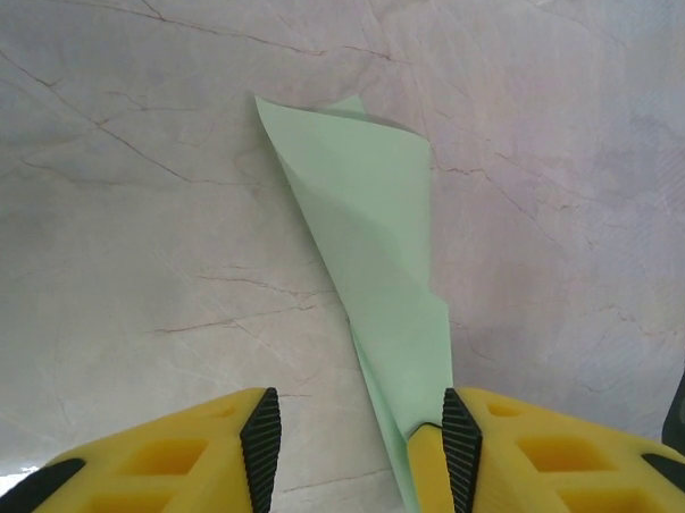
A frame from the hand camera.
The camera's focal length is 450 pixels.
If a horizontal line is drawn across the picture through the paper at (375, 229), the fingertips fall below it.
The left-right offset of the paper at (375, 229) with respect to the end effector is 0.3 inches to the right.
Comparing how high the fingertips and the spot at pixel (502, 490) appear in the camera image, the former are higher.
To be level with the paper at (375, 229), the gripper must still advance 4.3 inches.
